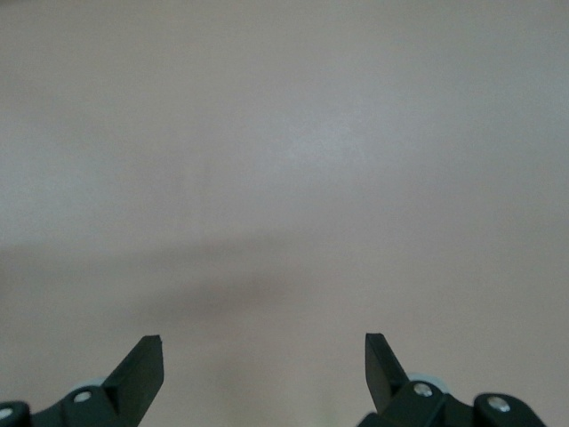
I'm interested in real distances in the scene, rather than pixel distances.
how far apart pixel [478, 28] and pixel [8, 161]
882mm
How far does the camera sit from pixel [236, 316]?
654mm
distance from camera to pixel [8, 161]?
625mm
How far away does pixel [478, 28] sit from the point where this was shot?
604mm
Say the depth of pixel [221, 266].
645mm
